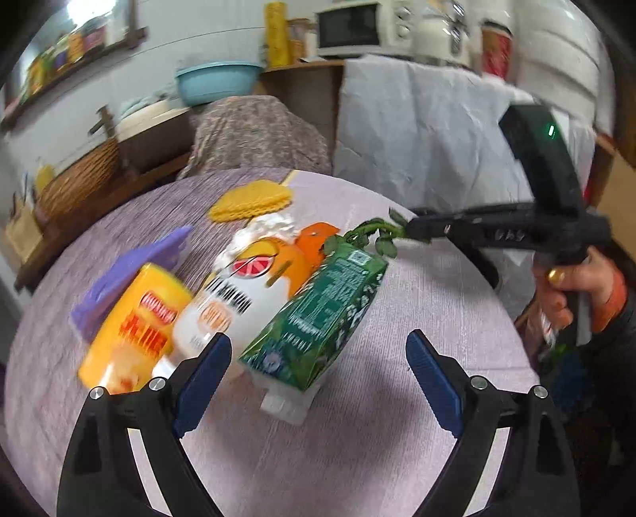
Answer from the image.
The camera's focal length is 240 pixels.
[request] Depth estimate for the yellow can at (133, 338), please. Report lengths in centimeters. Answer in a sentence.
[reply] Measured from the camera, the yellow can at (133, 338) is 13 centimeters away.
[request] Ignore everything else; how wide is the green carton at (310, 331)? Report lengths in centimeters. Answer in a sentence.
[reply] Measured across, the green carton at (310, 331) comes to 4 centimeters.
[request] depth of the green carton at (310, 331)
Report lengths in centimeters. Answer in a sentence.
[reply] The green carton at (310, 331) has a depth from the camera of 14 centimeters.
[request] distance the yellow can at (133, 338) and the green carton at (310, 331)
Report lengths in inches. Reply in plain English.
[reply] Straight-line distance, the yellow can at (133, 338) to the green carton at (310, 331): 5 inches.
